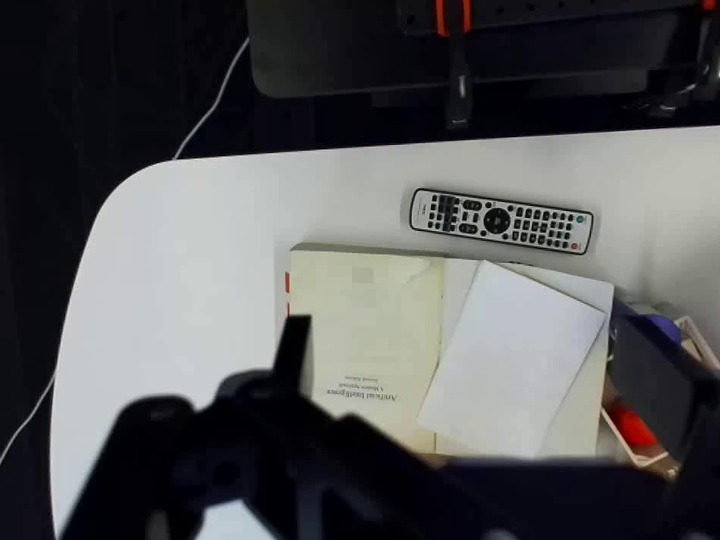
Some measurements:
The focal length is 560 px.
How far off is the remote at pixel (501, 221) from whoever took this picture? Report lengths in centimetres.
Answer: 64.7 cm, roughly.
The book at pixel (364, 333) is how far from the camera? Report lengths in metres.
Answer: 0.674 m from the camera.
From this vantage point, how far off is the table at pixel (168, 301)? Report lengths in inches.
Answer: It's roughly 29.6 in from the lens.
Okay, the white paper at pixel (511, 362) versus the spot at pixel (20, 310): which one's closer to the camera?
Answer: The closer one is the white paper at pixel (511, 362).
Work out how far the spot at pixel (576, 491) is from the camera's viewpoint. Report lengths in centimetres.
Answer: Maybe 9.0 cm.
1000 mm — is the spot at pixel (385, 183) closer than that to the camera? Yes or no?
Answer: Yes.
